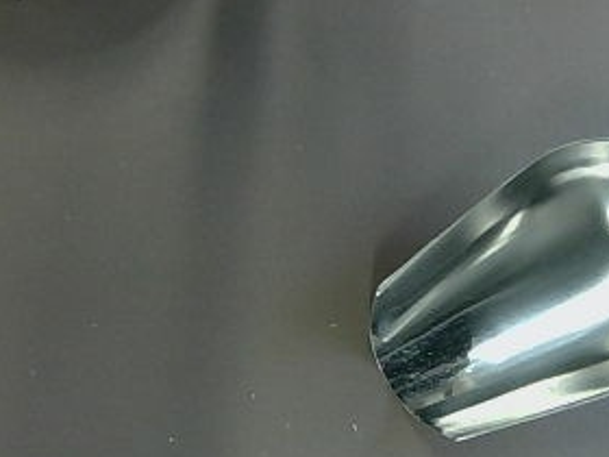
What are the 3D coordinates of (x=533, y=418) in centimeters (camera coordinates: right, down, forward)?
(9.7, 8.0, 42.1)

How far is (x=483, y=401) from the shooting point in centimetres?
40.5

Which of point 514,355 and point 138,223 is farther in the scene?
point 138,223

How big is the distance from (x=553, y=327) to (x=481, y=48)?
129 mm

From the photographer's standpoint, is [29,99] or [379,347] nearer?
[379,347]

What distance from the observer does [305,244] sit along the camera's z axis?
1.418 ft

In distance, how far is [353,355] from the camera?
1.397ft

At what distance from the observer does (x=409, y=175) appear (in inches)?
17.16

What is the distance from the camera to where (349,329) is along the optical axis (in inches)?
16.82

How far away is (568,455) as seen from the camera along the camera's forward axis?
1.374 ft

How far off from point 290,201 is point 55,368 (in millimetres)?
119

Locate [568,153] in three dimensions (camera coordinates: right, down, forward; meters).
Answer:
(0.106, -0.030, 0.397)

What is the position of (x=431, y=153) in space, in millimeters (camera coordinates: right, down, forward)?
(56, -33, 437)

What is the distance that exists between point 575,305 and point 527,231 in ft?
0.118

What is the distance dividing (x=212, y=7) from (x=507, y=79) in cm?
13.5

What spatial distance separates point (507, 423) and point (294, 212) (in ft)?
0.411

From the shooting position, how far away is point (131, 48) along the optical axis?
0.445 metres

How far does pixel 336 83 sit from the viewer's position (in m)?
0.442

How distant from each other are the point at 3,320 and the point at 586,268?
24.2 centimetres

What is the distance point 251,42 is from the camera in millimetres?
444
